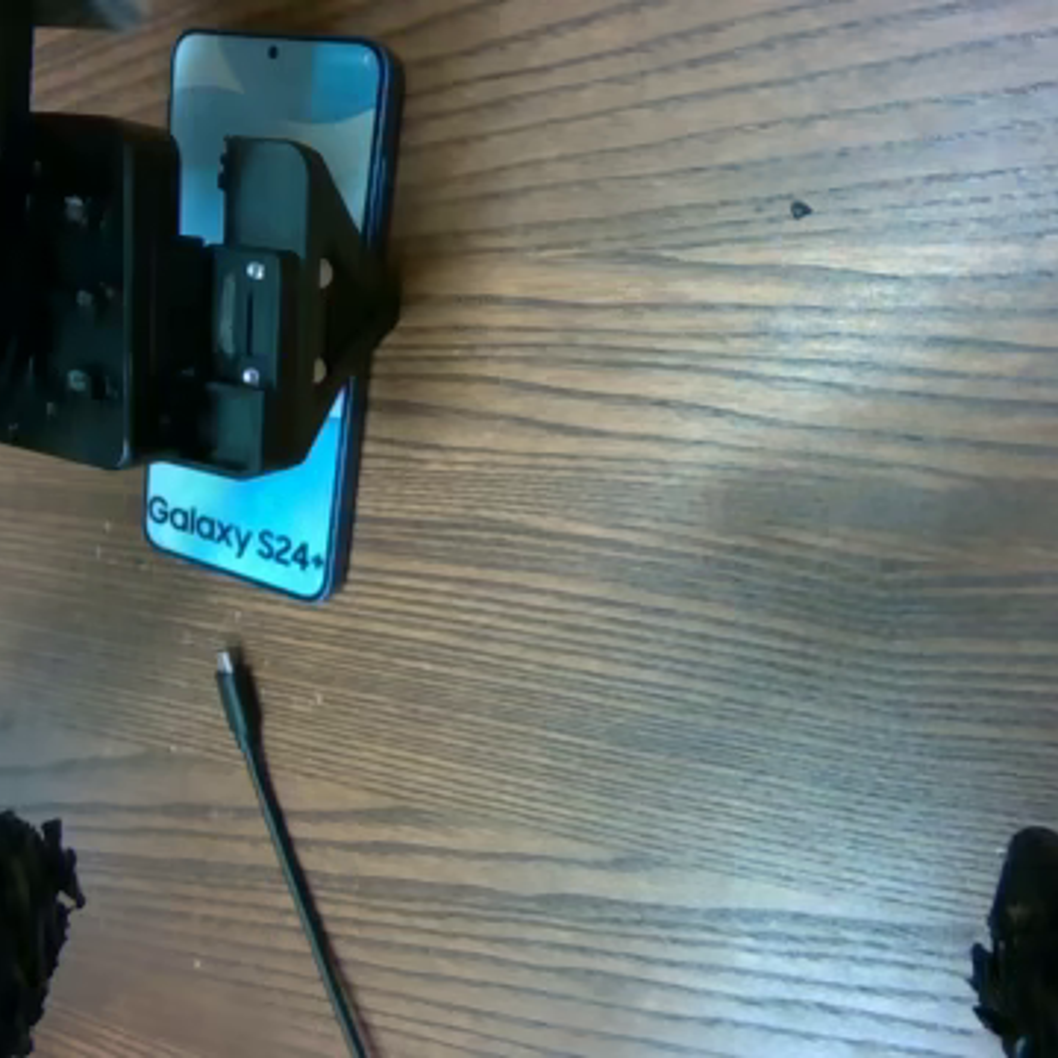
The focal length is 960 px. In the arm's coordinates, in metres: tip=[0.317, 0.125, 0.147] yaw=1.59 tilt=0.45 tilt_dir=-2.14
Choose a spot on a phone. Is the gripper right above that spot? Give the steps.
Phone: at (307, 89)
Where the gripper would land: (777, 559)
Gap right in the image ≈ -0.132 m
Gap up in the image ≈ 0.121 m
Image right, in the arm's axes = (cos(yaw), sin(yaw)) = (cos(1.59), sin(1.59)) = (-0.019, 1.000)
Image up, in the arm's axes = (-sin(yaw), cos(yaw)) = (-1.000, -0.019)
Move = gap right * image right + gap up * image up = -0.132 * (-0.019, 1.000) + 0.121 * (-1.000, -0.019) = (-0.118, -0.134) m
Target = tip + move = (0.317, 0.125) + (-0.118, -0.134) = (0.199, -0.009) m
Distance to move = sqrt((-0.118)^2 + (-0.134)^2) = 0.179 m
Lined up (within 0.02 m)? 0.179 >= 0.02, so no
